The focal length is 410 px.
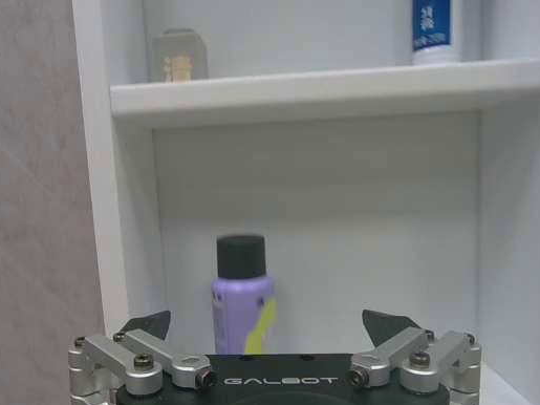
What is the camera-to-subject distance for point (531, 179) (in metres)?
0.272

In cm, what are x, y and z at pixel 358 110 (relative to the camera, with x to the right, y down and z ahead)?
(6.1, -6.4, 29.7)

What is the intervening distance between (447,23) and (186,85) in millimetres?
186

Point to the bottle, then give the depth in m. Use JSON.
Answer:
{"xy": [242, 295], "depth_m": 0.269}

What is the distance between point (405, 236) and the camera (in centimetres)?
35.2

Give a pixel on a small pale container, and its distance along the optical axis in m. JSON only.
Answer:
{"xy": [179, 55], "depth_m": 0.277}

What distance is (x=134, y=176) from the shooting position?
0.950 feet

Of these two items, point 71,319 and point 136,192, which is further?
point 71,319

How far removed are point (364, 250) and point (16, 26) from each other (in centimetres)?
34.9

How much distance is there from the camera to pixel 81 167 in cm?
35.4

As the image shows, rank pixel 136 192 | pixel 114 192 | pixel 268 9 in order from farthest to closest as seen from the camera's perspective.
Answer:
pixel 268 9
pixel 136 192
pixel 114 192

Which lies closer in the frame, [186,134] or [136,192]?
[136,192]

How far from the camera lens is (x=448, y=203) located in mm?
349

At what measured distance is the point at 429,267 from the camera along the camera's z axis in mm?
354

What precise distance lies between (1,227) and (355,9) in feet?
1.167

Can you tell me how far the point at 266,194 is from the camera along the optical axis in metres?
0.349

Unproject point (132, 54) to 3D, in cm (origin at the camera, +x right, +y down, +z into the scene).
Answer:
(-9.7, -10.5, 29.3)

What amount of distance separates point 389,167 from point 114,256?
22.5 cm

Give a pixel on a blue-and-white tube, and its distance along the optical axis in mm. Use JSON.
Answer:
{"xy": [432, 14], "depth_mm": 300}

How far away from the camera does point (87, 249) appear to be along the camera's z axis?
36.0cm
